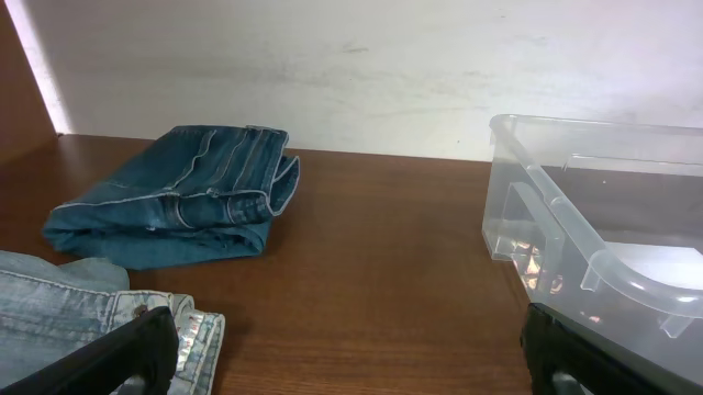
<question>With the gripper at the image centre, which of its sides is more likely to bump the blue garment at (181, 210), left or right?</question>
<answer>left</answer>
<question>Would lifting the blue garment at (181, 210) straight up in the picture leave it on the left side of the image?</question>
<answer>yes</answer>
